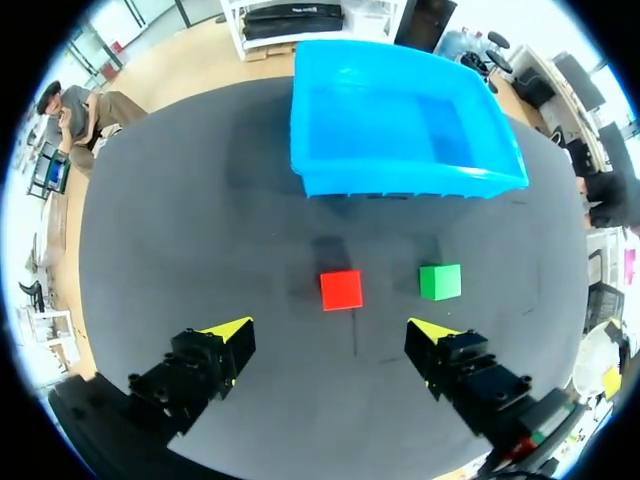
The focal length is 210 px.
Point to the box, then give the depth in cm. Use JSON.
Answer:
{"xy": [399, 181], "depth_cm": 15.8}

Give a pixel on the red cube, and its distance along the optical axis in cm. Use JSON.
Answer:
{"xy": [340, 290], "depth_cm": 15.8}

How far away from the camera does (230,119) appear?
0.658 feet

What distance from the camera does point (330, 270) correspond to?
0.611 feet

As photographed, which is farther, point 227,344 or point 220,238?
point 220,238

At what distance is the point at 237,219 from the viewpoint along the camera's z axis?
0.188 metres

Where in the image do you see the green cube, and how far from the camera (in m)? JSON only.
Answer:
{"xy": [439, 281], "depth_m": 0.160}

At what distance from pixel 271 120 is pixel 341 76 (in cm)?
9.8

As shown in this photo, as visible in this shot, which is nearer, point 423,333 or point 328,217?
point 423,333

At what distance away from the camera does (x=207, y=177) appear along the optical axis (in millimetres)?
191

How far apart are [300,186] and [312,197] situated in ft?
0.054

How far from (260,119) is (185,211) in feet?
0.435

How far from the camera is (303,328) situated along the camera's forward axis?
0.586ft

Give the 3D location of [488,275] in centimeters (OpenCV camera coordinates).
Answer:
(18.5, 3.6, 19.2)

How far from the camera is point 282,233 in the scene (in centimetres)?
18.8

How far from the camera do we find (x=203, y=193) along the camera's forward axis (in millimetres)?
189

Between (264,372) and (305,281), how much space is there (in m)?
0.101

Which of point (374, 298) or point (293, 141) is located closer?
point (293, 141)

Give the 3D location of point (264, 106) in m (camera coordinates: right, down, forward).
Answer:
(-0.078, -0.165, 0.204)

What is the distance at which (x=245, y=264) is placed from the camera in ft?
0.602
